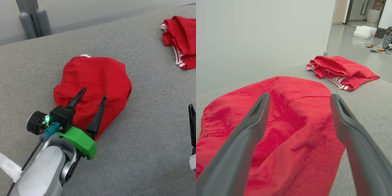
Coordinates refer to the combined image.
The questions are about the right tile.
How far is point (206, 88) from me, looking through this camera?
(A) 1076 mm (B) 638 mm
(B)
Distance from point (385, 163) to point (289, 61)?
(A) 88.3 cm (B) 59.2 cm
(A)
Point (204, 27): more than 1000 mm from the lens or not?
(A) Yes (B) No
(B)
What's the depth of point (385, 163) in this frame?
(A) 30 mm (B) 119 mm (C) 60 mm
(C)
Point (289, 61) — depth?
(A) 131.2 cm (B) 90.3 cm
(B)
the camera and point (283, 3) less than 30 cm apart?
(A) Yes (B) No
(B)
